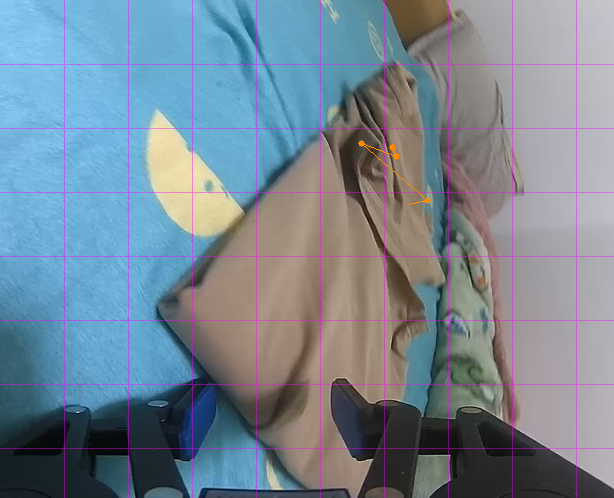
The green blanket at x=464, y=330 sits 74.1 centimeters from the camera.
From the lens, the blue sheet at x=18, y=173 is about 9.4 centimeters away.
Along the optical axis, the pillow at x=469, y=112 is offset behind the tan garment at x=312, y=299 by 80.5 centimeters.
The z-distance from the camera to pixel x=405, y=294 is 34.7 centimeters.
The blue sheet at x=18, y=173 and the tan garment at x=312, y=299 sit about 15.1 centimeters from each other.
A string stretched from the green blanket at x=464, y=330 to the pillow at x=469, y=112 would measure 65.6 centimeters.
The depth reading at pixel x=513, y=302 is 116.2 centimeters.
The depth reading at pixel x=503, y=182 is 117.2 centimeters.
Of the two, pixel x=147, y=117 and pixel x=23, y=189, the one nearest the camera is pixel x=23, y=189.
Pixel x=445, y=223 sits 94.3 centimeters from the camera.
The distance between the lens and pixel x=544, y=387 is 86.7 centimeters.
